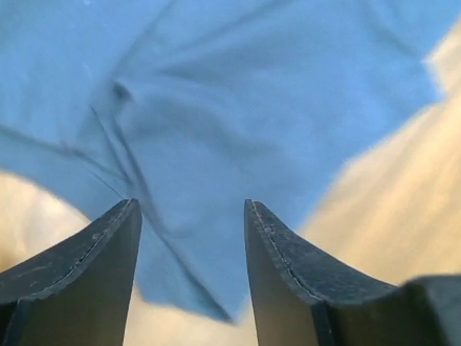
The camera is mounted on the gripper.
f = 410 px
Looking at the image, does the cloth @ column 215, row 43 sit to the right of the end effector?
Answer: Yes
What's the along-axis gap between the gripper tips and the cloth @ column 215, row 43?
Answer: 14.3 cm or so.
